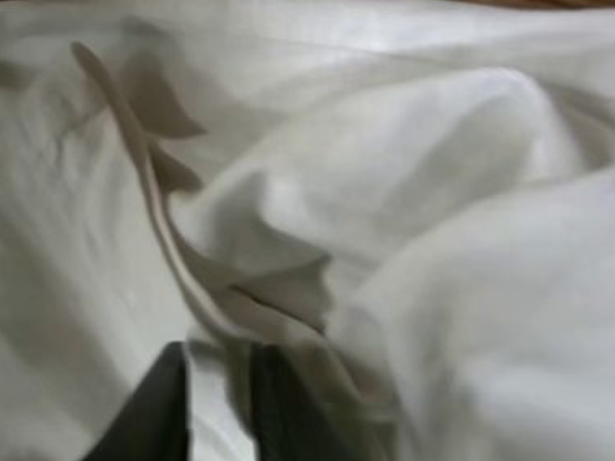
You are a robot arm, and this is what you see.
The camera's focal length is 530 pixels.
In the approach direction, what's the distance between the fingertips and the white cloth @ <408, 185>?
1.1 cm.

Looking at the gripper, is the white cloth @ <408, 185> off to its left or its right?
Right.

